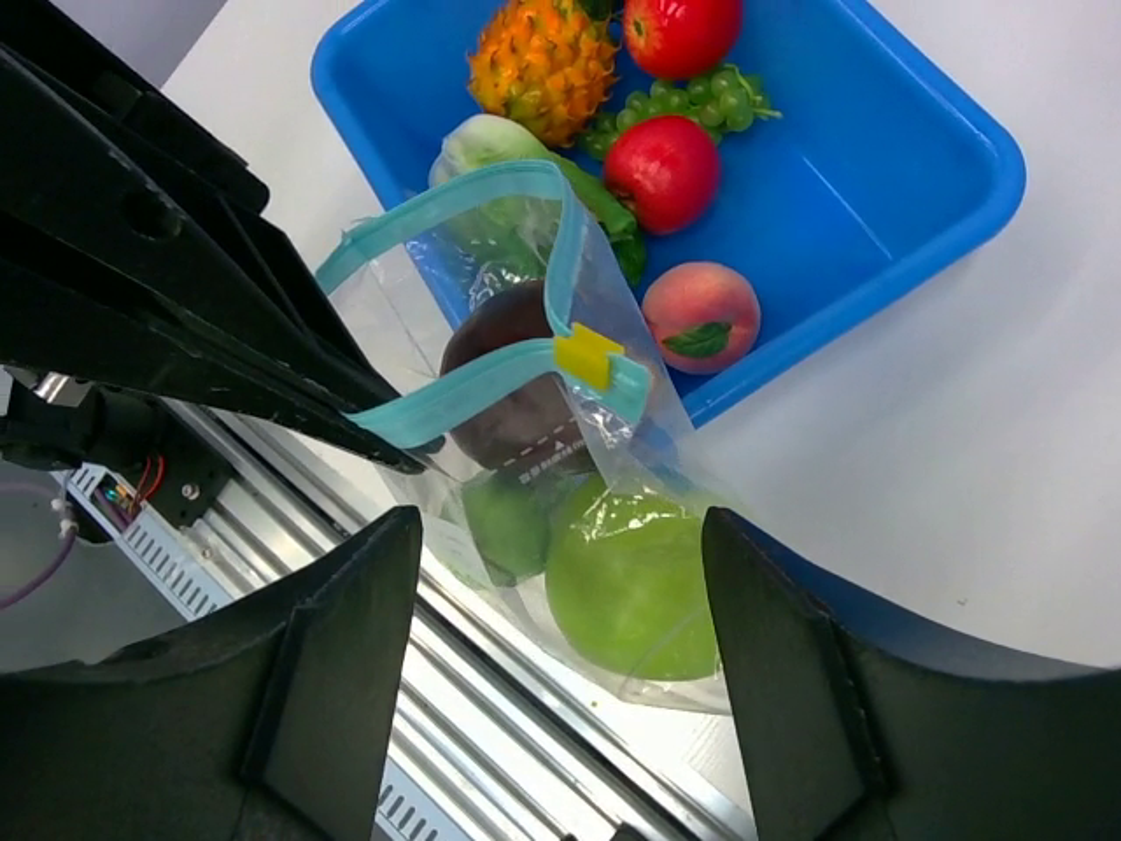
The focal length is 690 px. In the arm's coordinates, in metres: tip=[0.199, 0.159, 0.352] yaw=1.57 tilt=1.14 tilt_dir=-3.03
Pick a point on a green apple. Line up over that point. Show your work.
Green apple: at (634, 580)
Spot straight below the gripper: (596, 534)
Error right in the picture ~ 0.008 m
Error up in the picture ~ -0.012 m
Picture right, in the arm's axes = (cos(yaw), sin(yaw)) = (cos(1.57), sin(1.57)) = (0.001, 1.000)
Picture up, in the arm's axes = (-sin(yaw), cos(yaw)) = (-1.000, 0.001)
Move = error right * picture right + error up * picture up = 0.008 * (0.001, 1.000) + (-0.012) * (-1.000, 0.001) = (0.012, 0.008) m
Target = tip + move = (0.199, 0.159) + (0.012, 0.008) = (0.211, 0.167) m
Distance to move = sqrt(0.012**2 + 0.008**2) = 0.014 m
Already lined up (within 0.02 m)? 0.014 < 0.02, so yes
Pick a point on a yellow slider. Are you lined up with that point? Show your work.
Yellow slider: at (591, 356)
Spot straight below the gripper: (596, 534)
Error right in the picture ~ 0.010 m
Error up in the picture ~ 0.033 m
Picture right, in the arm's axes = (cos(yaw), sin(yaw)) = (cos(1.57), sin(1.57)) = (0.001, 1.000)
Picture up, in the arm's axes = (-sin(yaw), cos(yaw)) = (-1.000, 0.001)
Move = error right * picture right + error up * picture up = 0.010 * (0.001, 1.000) + 0.033 * (-1.000, 0.001) = (-0.033, 0.010) m
Target = tip + move = (0.199, 0.159) + (-0.033, 0.010) = (0.166, 0.169) m
Distance to move = sqrt((-0.033)**2 + 0.010**2) = 0.034 m
Lined up (within 0.02 m)? 0.034 >= 0.02, so no
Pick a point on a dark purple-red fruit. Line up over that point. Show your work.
Dark purple-red fruit: at (510, 412)
Spot straight below the gripper: (596, 534)
Error right in the picture ~ -0.014 m
Error up in the picture ~ 0.027 m
Picture right, in the arm's axes = (cos(yaw), sin(yaw)) = (cos(1.57), sin(1.57)) = (0.001, 1.000)
Picture up, in the arm's axes = (-sin(yaw), cos(yaw)) = (-1.000, 0.001)
Move = error right * picture right + error up * picture up = -0.014 * (0.001, 1.000) + 0.027 * (-1.000, 0.001) = (-0.027, -0.014) m
Target = tip + move = (0.199, 0.159) + (-0.027, -0.014) = (0.172, 0.145) m
Distance to move = sqrt((-0.027)**2 + (-0.014)**2) = 0.030 m
Already lined up (within 0.02 m)? 0.030 >= 0.02, so no
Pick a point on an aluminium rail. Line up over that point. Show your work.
Aluminium rail: at (510, 703)
Spot straight below the gripper: (596, 534)
Error right in the picture ~ -0.131 m
Error up in the picture ~ -0.083 m
Picture right, in the arm's axes = (cos(yaw), sin(yaw)) = (cos(1.57), sin(1.57)) = (0.001, 1.000)
Picture up, in the arm's axes = (-sin(yaw), cos(yaw)) = (-1.000, 0.001)
Move = error right * picture right + error up * picture up = -0.131 * (0.001, 1.000) + (-0.083) * (-1.000, 0.001) = (0.083, -0.131) m
Target = tip + move = (0.199, 0.159) + (0.083, -0.131) = (0.282, 0.028) m
Distance to move = sqrt(0.083**2 + (-0.131)**2) = 0.155 m
Already lined up (within 0.02 m)? 0.155 >= 0.02, so no
